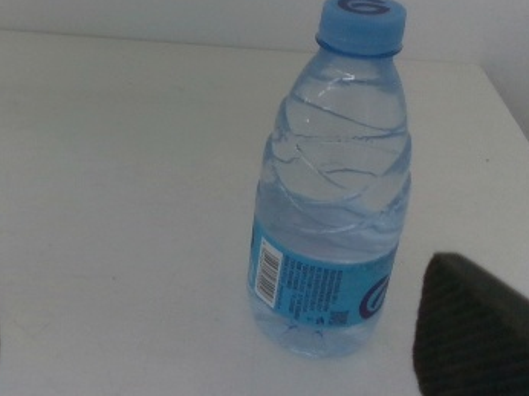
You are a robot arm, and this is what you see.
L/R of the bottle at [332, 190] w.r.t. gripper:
Right
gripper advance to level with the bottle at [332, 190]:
14.2 centimeters
